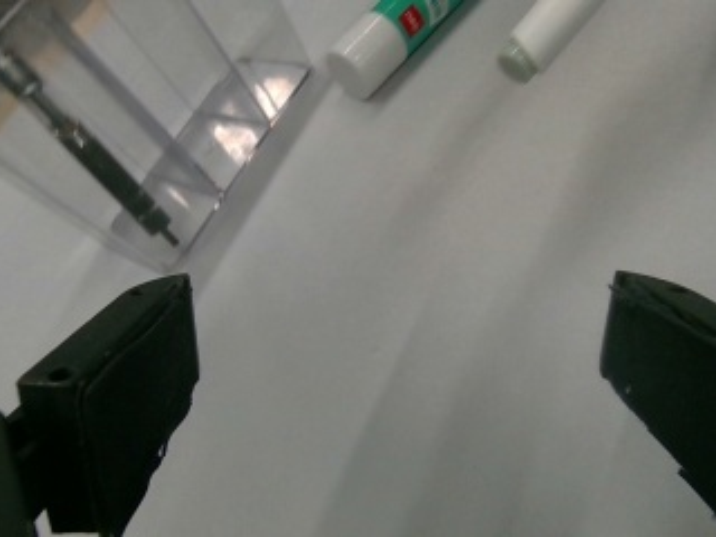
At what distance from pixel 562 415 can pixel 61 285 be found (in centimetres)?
22.2

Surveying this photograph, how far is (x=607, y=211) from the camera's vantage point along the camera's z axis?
0.509 feet

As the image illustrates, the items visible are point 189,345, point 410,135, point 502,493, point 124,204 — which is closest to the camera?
point 189,345

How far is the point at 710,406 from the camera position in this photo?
69mm

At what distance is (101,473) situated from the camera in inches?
2.46

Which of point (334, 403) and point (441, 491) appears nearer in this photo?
point (441, 491)

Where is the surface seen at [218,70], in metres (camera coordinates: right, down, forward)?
(-0.056, -0.079, 0.193)

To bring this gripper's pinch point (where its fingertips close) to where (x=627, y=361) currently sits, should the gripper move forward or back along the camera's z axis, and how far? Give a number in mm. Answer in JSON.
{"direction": "back", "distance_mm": 28}

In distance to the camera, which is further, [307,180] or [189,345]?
[307,180]

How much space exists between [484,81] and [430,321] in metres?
0.106

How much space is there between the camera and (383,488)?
139 mm

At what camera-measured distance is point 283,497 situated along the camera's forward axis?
0.482ft

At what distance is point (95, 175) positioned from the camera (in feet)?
0.540

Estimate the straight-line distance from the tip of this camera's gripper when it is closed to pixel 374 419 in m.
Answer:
0.052

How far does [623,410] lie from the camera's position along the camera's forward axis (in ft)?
0.419

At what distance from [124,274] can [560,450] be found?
0.617ft

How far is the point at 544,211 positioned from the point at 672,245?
0.038 meters

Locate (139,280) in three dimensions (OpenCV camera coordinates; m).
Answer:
(-0.096, 0.005, 0.212)

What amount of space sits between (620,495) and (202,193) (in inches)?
7.07

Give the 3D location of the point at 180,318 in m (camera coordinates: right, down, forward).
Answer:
(-0.031, 0.009, 0.085)

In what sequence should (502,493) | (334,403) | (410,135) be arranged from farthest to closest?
(410,135), (334,403), (502,493)

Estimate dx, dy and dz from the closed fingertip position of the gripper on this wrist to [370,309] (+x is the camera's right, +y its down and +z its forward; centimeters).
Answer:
(-0.4, 0.7, 5.4)

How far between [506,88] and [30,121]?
0.551ft

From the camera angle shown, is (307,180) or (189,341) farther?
(307,180)

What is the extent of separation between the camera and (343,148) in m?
0.209

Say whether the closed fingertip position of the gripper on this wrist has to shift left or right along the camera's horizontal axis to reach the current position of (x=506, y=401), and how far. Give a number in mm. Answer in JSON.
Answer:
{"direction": "right", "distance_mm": 34}

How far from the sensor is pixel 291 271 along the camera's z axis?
18.7 cm
